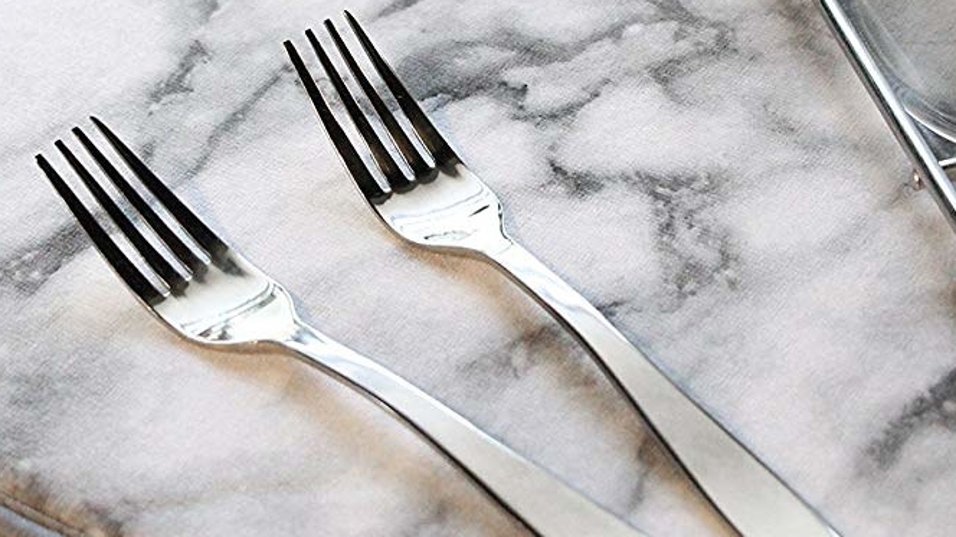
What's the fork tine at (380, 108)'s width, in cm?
0.3 cm.
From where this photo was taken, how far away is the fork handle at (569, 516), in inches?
23.8 in.
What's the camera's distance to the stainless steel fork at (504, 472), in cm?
61.2 cm.
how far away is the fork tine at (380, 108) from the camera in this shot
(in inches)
27.2 in.
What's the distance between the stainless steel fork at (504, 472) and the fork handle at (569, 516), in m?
0.016 m.
